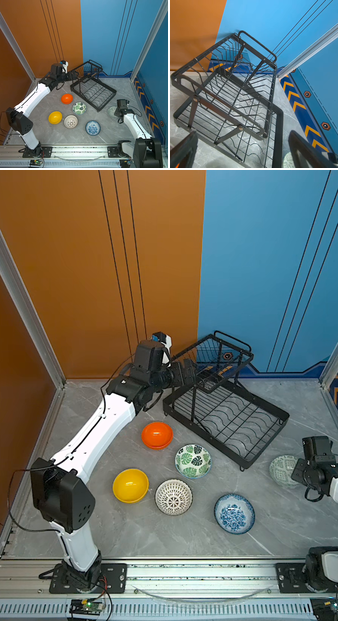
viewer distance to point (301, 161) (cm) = 9
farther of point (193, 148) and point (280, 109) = point (280, 109)
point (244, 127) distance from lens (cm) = 17
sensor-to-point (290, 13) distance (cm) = 38
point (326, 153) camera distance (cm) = 40
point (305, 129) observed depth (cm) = 71
